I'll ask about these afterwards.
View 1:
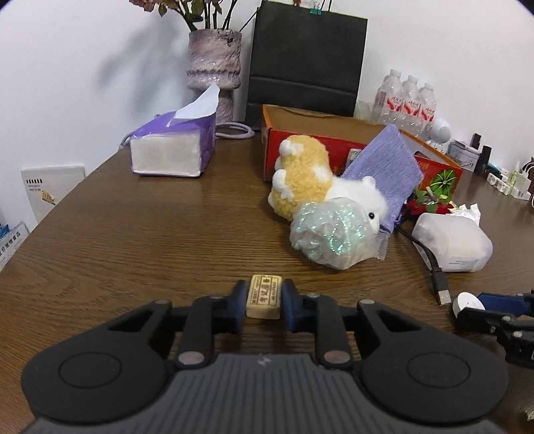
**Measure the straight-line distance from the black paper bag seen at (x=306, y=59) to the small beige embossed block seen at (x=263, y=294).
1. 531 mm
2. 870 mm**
1

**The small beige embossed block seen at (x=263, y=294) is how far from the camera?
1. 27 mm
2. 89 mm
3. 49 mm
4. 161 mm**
4

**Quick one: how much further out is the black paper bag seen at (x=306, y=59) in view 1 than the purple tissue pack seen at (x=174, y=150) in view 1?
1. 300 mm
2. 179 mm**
2

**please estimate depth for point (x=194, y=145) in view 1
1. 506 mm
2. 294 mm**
2

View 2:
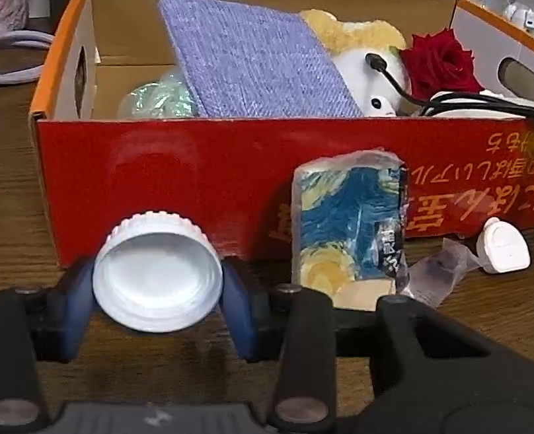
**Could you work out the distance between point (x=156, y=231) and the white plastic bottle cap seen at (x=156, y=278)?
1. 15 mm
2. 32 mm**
1

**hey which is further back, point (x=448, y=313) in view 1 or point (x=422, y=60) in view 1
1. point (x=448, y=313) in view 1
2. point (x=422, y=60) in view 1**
2

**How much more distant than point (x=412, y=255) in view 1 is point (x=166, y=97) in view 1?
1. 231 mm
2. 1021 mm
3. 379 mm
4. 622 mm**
3

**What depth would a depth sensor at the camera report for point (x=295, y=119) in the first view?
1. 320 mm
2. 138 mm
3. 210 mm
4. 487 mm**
4

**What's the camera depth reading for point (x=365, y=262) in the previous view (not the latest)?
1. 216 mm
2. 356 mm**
1

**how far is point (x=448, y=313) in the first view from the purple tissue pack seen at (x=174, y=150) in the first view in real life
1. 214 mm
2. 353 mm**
2

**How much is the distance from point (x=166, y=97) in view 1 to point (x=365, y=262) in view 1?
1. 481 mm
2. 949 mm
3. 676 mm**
3

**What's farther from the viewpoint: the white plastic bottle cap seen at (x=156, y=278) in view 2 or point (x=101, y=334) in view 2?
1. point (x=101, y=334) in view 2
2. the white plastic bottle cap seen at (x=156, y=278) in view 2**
1

